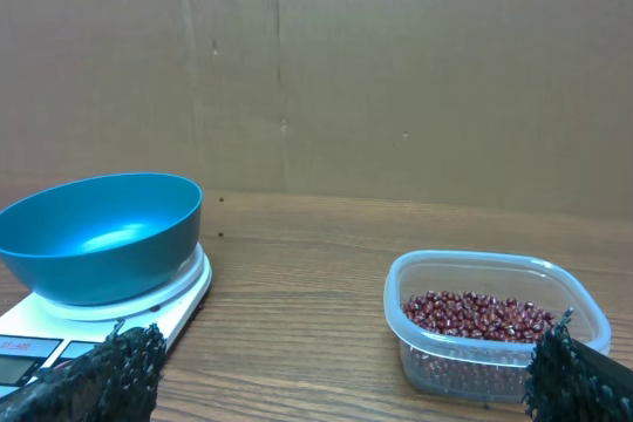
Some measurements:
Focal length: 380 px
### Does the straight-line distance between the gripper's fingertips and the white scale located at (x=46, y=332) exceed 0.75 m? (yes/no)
No

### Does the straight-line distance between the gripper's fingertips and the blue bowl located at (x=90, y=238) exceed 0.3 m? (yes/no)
Yes

